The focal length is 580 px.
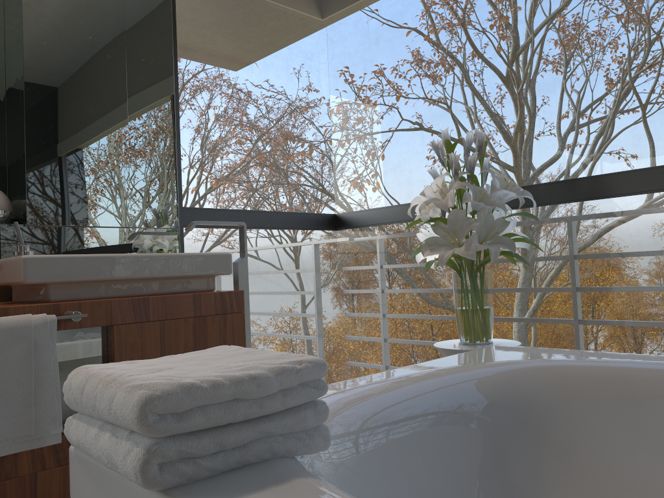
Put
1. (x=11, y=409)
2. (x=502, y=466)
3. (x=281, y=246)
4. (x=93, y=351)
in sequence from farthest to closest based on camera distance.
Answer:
(x=281, y=246) → (x=93, y=351) → (x=11, y=409) → (x=502, y=466)

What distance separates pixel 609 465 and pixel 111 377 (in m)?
1.13

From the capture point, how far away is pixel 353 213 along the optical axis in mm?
3129

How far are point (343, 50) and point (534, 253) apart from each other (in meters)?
10.6

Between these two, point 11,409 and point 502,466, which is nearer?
point 502,466

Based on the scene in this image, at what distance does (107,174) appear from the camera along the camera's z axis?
2.31 meters

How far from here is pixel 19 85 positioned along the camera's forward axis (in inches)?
85.0

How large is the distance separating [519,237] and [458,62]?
11.9 m

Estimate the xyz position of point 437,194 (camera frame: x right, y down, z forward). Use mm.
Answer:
(375, -174, 2045)

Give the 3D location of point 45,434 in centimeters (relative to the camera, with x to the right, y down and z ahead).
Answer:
(-79, 53, 159)

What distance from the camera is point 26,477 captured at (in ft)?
5.36

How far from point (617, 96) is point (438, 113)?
10.5 metres

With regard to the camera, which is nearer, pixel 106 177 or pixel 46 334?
pixel 46 334

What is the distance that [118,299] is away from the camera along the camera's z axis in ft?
6.08

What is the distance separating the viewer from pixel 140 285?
2.02 meters

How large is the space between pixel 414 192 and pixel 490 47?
1.39 metres

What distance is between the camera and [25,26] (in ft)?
7.00

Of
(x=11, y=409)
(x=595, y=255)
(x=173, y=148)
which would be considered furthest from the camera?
(x=595, y=255)

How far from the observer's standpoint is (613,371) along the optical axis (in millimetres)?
1413

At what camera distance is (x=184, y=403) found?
0.72 metres

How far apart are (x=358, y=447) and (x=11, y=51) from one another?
6.78 feet

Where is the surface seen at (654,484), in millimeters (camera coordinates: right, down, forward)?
(711, 531, 1267)

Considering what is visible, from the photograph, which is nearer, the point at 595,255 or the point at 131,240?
the point at 131,240
